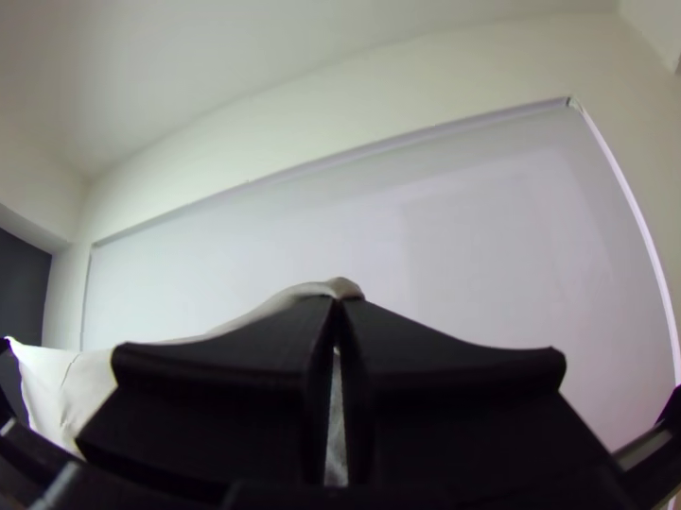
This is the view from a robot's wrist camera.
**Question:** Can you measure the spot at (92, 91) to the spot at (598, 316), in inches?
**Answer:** 71.8 inches

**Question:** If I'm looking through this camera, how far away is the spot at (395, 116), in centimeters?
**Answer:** 81.6 centimeters

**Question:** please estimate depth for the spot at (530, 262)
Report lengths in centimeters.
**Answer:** 59.4 centimeters

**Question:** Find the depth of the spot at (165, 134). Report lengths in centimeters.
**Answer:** 118.3 centimeters

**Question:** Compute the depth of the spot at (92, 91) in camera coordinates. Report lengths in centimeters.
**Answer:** 93.5 centimeters

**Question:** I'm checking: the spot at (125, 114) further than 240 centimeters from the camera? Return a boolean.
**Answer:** false

